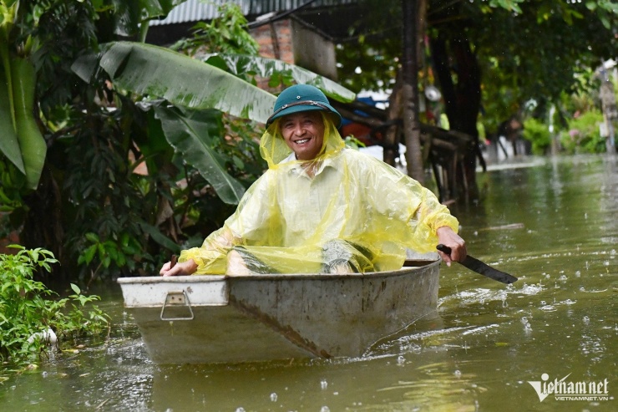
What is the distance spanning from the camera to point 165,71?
25.6 feet

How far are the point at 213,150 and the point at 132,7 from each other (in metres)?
1.49

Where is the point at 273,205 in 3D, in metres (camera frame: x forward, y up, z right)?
(5.39, 0.00, -0.21)

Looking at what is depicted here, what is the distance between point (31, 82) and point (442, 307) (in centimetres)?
405

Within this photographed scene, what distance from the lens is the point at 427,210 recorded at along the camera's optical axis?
5078 mm

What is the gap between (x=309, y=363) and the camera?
468 cm

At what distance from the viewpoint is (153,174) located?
8852 millimetres

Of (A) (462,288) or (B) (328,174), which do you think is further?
(A) (462,288)

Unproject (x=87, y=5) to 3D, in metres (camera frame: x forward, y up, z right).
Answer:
(8.20, 1.78, -1.97)

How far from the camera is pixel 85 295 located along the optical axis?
8398 mm

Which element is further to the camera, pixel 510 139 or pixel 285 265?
pixel 510 139

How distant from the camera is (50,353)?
5.82 m

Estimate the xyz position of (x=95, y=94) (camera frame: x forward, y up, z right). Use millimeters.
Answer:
(8695, 1053, -2008)

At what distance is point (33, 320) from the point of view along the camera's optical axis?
584 centimetres

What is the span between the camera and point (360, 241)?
207 inches

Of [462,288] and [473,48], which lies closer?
[462,288]

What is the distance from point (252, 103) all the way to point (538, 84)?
35.5 ft

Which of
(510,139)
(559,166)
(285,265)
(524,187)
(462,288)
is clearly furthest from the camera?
(510,139)

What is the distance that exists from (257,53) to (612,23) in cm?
669

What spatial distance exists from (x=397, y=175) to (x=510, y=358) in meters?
1.26

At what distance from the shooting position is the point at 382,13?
15.0m

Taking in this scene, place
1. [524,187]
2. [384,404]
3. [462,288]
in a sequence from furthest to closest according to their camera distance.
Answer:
1. [524,187]
2. [462,288]
3. [384,404]

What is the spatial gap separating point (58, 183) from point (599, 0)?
6815 millimetres
